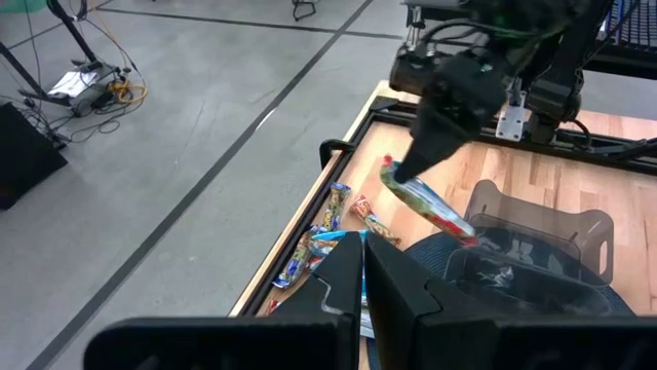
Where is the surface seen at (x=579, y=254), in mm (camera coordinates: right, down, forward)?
(396, 106, 525)

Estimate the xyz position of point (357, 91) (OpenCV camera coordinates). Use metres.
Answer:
(0.187, -0.683, 2.366)

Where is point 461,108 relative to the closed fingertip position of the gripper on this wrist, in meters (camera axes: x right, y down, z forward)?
(0.106, -0.090, 0.187)

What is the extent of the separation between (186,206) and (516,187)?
1693 mm

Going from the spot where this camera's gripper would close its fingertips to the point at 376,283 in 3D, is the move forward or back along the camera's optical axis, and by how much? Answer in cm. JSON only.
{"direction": "back", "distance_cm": 2.6}

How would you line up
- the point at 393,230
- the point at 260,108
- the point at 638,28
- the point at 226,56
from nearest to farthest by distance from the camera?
the point at 393,230
the point at 638,28
the point at 260,108
the point at 226,56

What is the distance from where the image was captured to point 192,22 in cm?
361.6

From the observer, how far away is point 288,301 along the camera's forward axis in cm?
6.4

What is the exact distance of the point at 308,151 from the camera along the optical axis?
2026 mm

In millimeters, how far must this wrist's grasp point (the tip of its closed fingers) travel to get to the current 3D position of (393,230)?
515

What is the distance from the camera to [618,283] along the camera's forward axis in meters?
0.502

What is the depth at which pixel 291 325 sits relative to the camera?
0.035 m

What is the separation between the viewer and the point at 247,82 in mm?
2641

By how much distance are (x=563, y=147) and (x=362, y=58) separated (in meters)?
2.230

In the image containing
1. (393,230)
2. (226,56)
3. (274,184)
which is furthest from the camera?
(226,56)

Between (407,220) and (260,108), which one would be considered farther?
(260,108)

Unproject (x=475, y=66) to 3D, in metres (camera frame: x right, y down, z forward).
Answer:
(0.121, -0.102, 0.276)

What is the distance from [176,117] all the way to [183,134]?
9.37 inches

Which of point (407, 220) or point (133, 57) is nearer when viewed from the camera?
point (407, 220)

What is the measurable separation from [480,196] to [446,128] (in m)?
0.304

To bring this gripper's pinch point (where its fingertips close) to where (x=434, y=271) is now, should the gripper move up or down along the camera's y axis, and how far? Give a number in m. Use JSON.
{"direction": "down", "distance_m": 0.118}

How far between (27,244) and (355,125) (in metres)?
2.067

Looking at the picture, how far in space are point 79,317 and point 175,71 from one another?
2170 mm

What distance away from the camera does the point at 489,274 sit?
496 mm

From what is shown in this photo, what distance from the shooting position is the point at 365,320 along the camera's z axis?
0.493m

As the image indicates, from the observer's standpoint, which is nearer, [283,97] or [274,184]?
[274,184]

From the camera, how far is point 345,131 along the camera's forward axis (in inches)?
82.85
